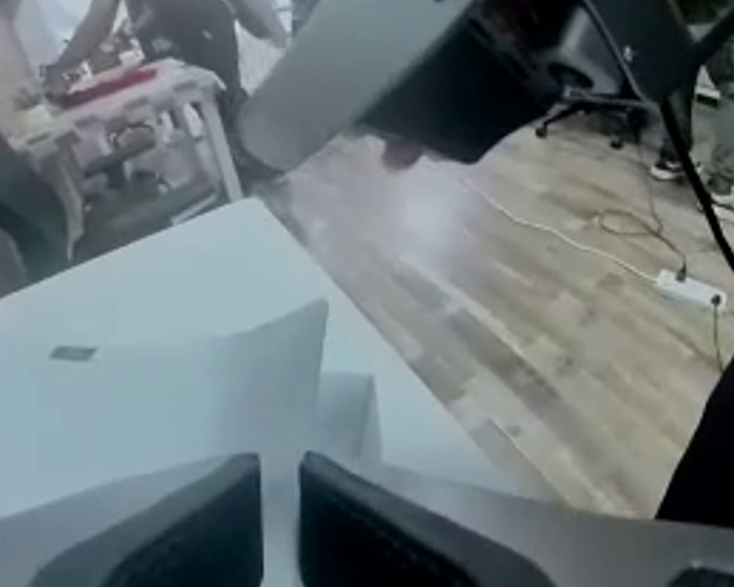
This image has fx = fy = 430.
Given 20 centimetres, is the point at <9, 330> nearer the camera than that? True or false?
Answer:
False
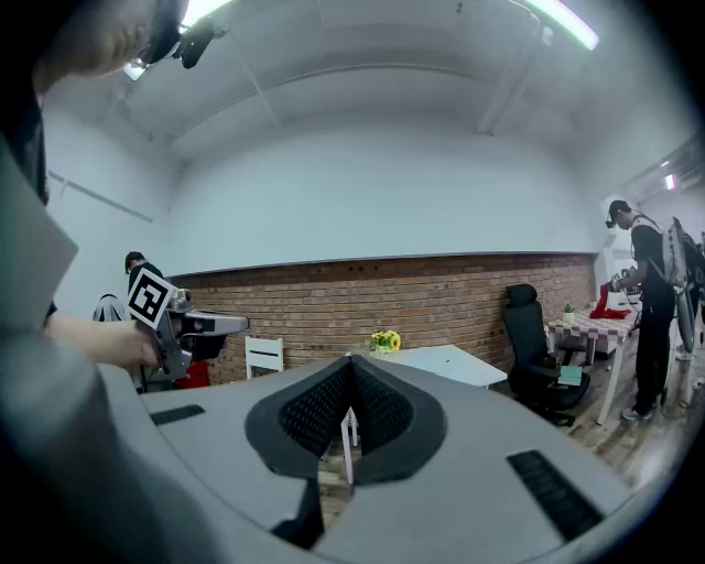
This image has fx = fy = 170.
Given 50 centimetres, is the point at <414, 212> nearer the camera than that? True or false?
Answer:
False
